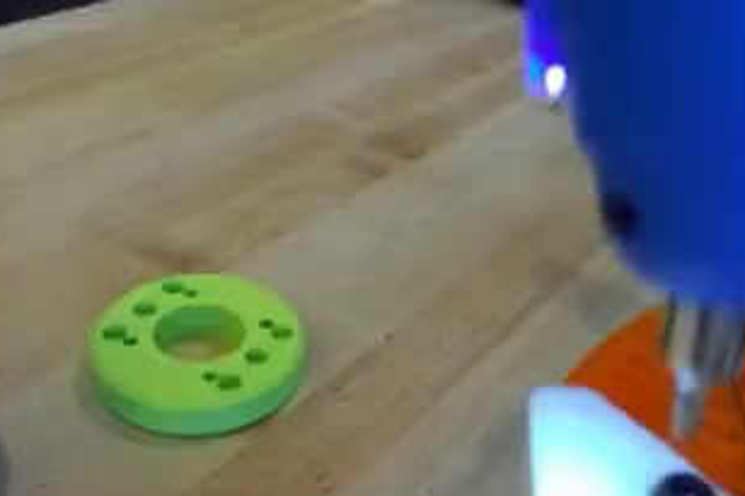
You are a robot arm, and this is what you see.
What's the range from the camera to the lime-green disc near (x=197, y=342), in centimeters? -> That's 40cm.
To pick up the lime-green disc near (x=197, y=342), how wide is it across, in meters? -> Approximately 0.09m.
